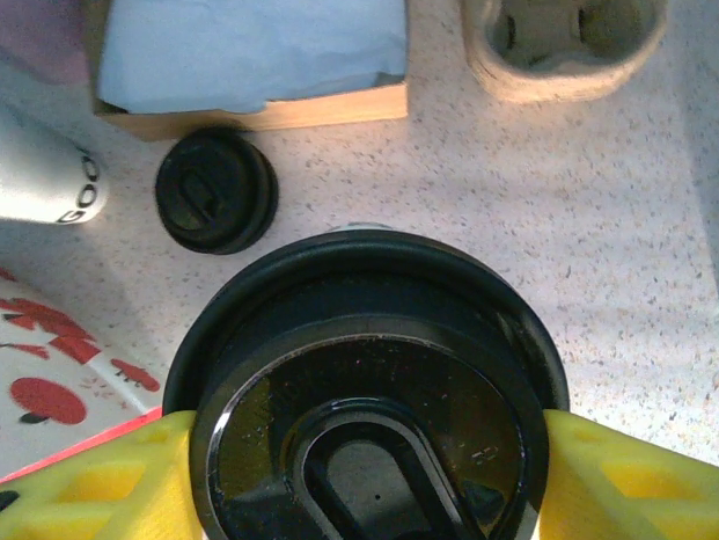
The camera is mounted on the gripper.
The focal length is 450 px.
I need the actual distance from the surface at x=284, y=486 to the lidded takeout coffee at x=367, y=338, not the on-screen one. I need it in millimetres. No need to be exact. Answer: 34 millimeters
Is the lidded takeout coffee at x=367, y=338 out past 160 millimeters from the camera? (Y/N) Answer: N
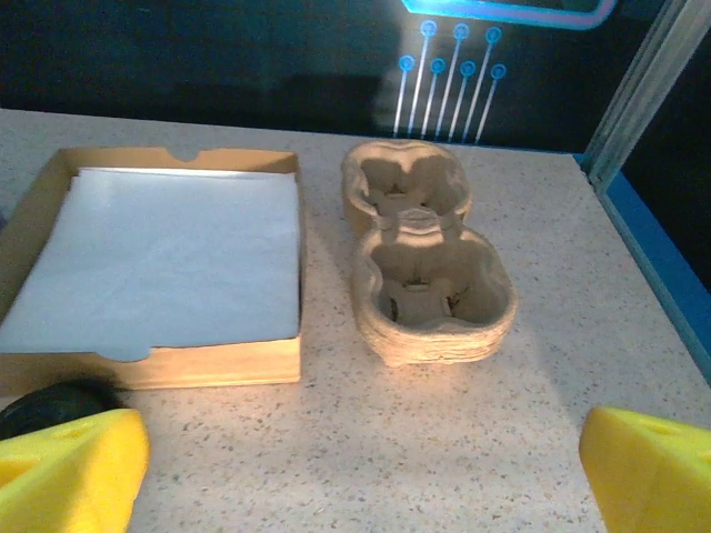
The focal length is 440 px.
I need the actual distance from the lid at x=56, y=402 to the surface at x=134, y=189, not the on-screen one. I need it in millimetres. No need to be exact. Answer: 202 millimeters
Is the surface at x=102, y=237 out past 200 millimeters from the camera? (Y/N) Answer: Y
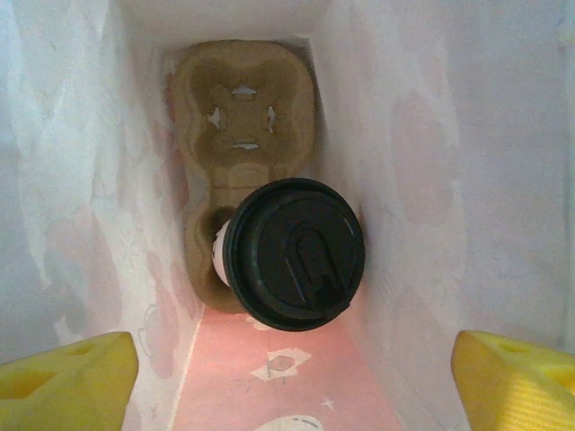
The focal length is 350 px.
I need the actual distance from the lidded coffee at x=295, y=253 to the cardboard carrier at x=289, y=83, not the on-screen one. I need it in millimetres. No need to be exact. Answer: 153 millimeters
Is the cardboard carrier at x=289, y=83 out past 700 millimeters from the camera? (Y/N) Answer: N
